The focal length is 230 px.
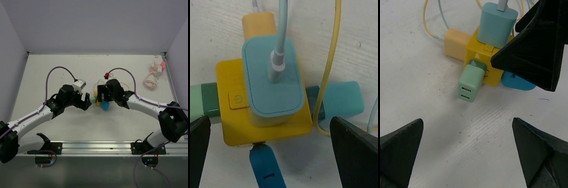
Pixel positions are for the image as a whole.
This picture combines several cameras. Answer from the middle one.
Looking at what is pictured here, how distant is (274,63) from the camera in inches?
3.80

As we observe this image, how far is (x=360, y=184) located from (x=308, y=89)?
85 millimetres

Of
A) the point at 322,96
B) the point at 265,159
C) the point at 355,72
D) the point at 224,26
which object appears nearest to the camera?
the point at 265,159

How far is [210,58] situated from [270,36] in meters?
0.14

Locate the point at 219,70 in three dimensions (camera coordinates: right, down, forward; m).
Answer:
(-0.044, -0.016, 0.156)

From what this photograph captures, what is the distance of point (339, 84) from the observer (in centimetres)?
17.7

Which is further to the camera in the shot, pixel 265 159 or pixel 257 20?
pixel 257 20

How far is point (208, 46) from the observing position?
0.24 meters

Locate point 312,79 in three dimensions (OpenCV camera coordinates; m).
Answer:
(0.027, -0.014, 0.218)

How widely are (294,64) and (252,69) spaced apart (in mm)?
21

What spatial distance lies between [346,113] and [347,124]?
0.05 metres

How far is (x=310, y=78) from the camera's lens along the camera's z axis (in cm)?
21.9

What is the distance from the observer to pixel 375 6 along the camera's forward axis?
0.20 m

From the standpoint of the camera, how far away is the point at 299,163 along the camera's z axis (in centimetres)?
22.7

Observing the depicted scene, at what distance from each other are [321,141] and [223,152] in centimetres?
10.5

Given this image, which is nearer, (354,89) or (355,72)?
(354,89)

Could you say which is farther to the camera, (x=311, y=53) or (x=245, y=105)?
(x=311, y=53)

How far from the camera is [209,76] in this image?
0.783 feet

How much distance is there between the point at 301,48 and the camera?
0.716 feet

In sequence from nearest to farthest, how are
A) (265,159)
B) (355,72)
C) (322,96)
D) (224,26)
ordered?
(265,159) < (322,96) < (355,72) < (224,26)

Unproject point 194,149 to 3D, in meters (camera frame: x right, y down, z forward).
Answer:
(-0.047, 0.029, 0.118)

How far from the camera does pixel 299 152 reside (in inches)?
8.91

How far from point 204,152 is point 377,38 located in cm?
16.8
